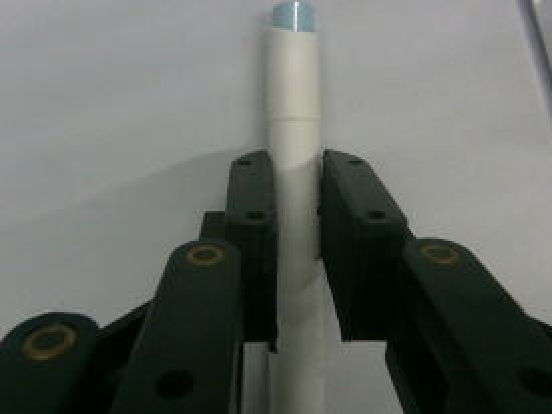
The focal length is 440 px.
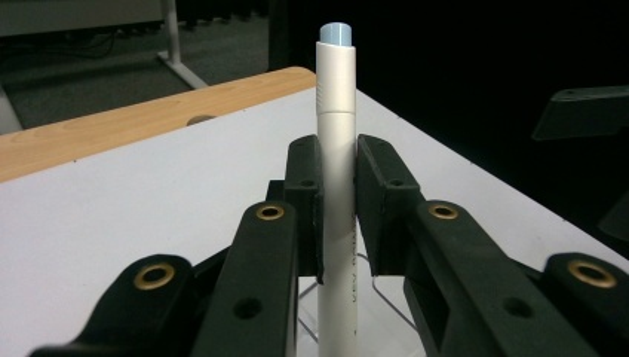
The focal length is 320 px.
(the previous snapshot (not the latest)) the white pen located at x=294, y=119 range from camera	9.4 centimetres.
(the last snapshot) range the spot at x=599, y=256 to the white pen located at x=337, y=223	40.8 centimetres.
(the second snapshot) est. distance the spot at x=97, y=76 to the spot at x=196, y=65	48.6 centimetres.
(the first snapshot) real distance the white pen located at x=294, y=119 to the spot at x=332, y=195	1.9 centimetres.
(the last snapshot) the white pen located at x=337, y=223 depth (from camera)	9.7 centimetres.
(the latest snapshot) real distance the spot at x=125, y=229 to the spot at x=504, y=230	38.5 centimetres.
